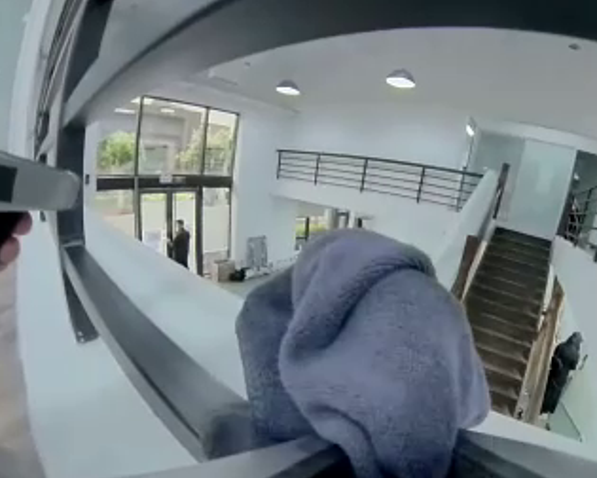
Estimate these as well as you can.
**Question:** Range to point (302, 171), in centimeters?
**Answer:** 855.9 centimeters

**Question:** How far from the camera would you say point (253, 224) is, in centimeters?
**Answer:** 908.8 centimeters

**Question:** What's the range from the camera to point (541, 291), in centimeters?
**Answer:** 343.4 centimeters

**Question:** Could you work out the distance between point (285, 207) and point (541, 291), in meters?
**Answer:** 7.907 meters

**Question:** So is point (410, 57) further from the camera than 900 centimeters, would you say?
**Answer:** no

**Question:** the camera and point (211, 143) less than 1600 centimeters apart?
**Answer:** yes

